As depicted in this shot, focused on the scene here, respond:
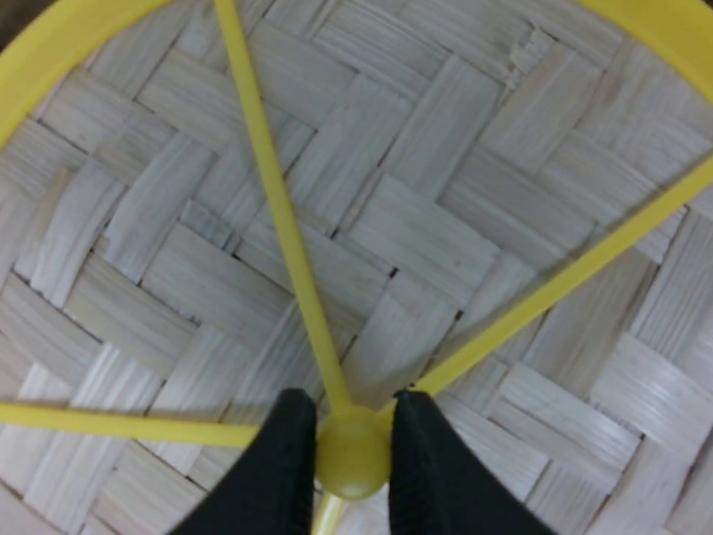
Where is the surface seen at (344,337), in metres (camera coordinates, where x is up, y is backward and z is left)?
(-0.015, -0.145, 0.003)

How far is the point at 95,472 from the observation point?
0.144m

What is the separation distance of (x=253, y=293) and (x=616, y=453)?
8.4 centimetres

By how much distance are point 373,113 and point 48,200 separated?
73 millimetres

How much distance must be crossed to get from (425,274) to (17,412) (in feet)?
0.303

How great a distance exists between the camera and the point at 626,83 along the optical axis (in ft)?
0.486

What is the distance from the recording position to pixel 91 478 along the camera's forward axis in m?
0.144

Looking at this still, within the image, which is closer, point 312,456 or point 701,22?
point 312,456

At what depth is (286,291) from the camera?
14.6cm

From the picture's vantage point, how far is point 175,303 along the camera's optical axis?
0.145m

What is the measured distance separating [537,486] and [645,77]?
0.091m

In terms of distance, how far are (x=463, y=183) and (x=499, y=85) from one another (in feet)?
0.074

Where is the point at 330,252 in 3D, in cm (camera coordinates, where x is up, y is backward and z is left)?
(0.3, -14.5, 0.6)

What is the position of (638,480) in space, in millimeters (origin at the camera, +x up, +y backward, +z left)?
(-45, -144, -60)

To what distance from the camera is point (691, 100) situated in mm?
149

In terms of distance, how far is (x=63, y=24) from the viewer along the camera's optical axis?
14.0 centimetres

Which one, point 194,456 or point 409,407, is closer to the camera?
point 409,407

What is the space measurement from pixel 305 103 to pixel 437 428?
0.079m

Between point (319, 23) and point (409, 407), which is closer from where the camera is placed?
point (409, 407)

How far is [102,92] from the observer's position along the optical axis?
0.144 m

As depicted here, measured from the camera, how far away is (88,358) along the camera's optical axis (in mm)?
145
